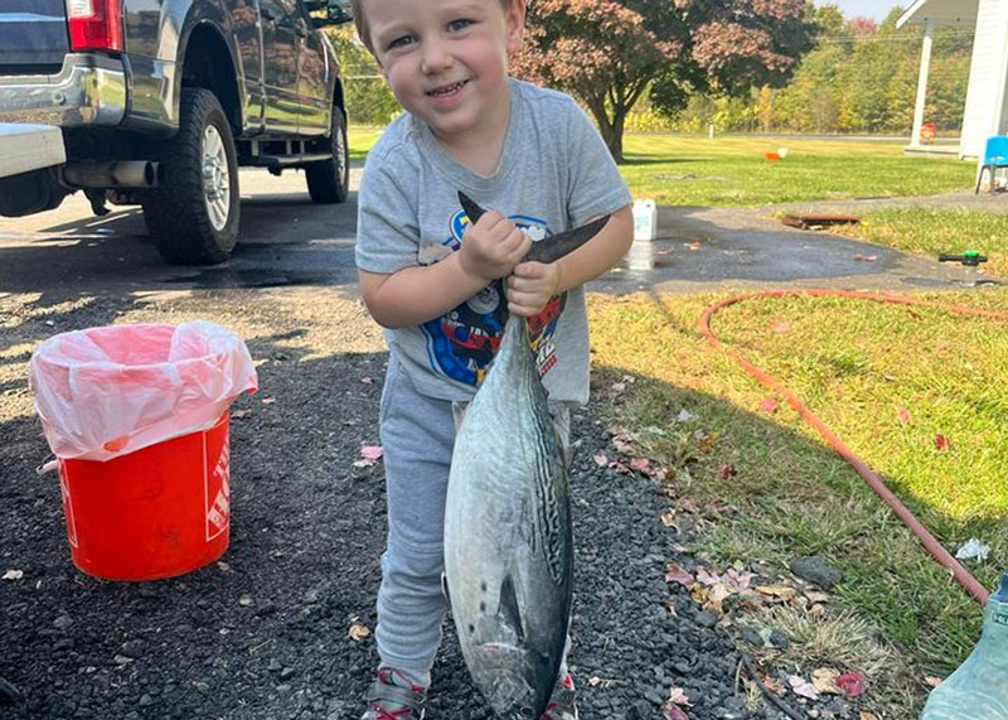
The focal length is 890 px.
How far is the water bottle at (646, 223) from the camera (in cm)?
798.4
